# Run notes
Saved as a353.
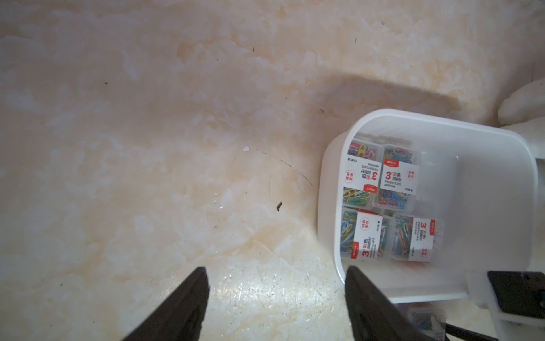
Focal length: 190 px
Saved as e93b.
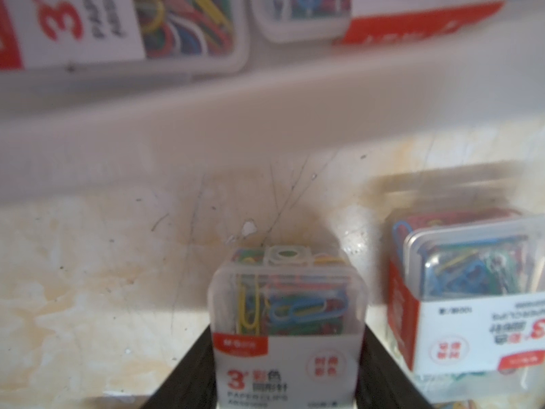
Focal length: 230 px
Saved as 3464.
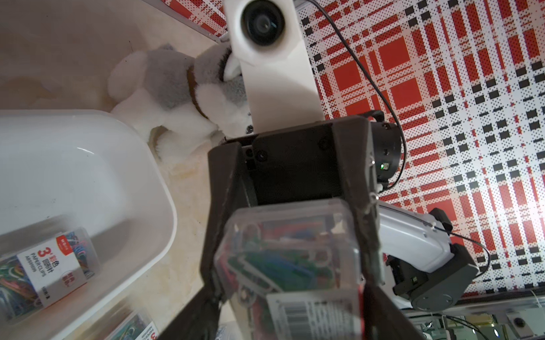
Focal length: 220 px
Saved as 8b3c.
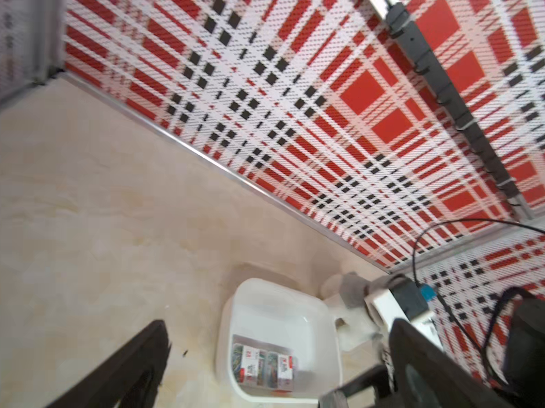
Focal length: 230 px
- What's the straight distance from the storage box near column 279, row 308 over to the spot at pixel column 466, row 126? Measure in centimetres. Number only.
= 52
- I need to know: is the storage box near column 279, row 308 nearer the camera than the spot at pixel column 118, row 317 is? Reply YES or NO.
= NO
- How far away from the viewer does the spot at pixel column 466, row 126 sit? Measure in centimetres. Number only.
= 47
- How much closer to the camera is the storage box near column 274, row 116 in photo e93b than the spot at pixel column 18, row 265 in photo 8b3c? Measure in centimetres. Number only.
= 21
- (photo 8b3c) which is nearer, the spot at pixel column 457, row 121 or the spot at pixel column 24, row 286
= spot at pixel column 24, row 286
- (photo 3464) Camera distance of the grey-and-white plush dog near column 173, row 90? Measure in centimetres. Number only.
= 31
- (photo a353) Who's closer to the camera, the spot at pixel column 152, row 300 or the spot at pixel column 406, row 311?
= spot at pixel column 152, row 300
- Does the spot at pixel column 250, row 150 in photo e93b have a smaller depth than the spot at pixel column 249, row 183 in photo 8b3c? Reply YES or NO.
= YES
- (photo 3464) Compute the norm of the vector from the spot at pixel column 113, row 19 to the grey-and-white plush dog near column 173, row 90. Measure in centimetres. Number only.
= 20
